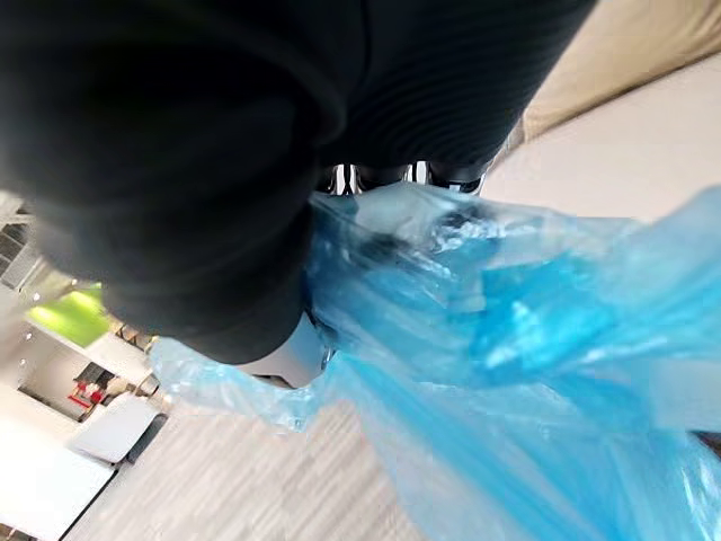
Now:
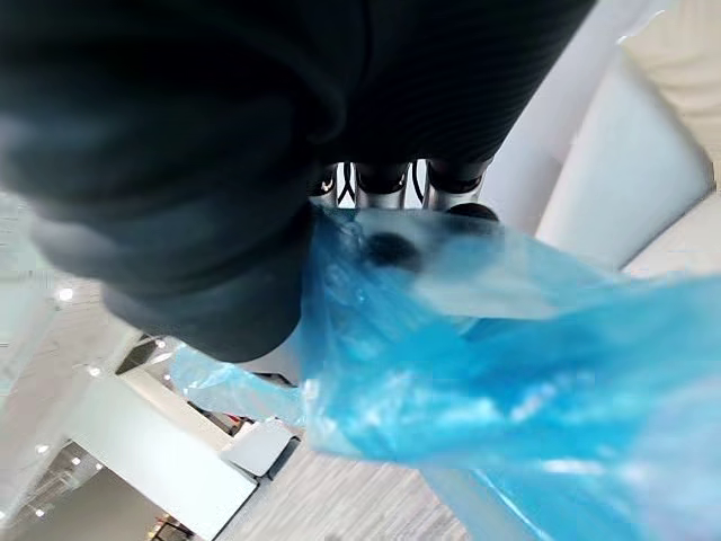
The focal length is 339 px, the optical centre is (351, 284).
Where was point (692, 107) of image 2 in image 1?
hidden
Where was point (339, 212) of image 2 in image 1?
on the gripper
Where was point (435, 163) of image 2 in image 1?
on the gripper
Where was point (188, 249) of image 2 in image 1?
on the gripper
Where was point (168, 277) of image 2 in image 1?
on the gripper
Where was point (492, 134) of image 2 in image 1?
on the gripper
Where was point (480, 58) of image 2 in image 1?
on the gripper
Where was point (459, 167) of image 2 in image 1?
on the gripper
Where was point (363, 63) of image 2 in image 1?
on the gripper
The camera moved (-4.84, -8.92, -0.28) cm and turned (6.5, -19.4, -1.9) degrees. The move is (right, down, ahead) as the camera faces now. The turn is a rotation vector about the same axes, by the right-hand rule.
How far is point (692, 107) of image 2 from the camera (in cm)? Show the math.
In image 1: hidden, so can't triangulate
Estimated depth ≈ 51.4 cm
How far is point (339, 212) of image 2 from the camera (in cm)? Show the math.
In image 1: it moves with the camera, so can't triangulate
Estimated depth ≈ 10.6 cm
